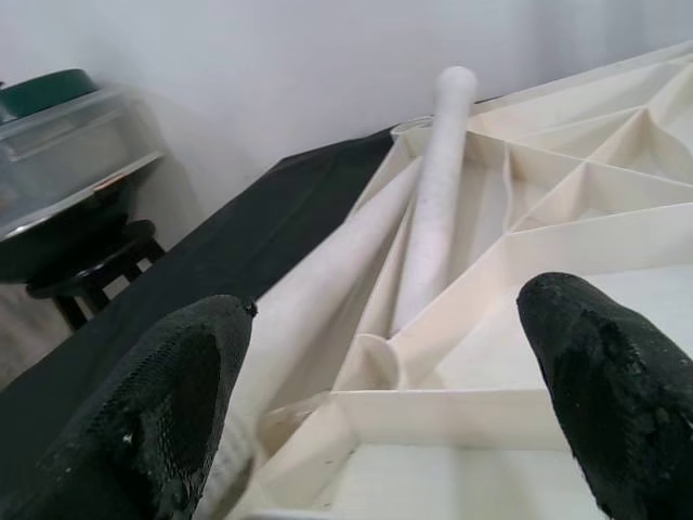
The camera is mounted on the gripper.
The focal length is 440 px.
Operator: how much further is the point at (235, 101) than the point at (221, 415) from the cam
Use a full sentence.
Robot: Along the viewing axis, the point at (235, 101) lies beyond the point at (221, 415) by 70.5 centimetres.
Operator: how much further is the point at (131, 59) than the point at (519, 193) from the cam
Use a full sentence.
Robot: Along the viewing axis, the point at (131, 59) lies beyond the point at (519, 193) by 49.1 centimetres.
Operator: how much further is the point at (453, 171) than the point at (376, 382) from the cam
Use a full sentence.
Robot: Along the viewing axis, the point at (453, 171) lies beyond the point at (376, 382) by 13.3 centimetres.
Operator: What is the distance between the point at (519, 193) and the point at (221, 415), measured point to point? Use a full sentence.
Robot: Going straight from the point at (519, 193) to the point at (221, 415) covers 28.9 centimetres.
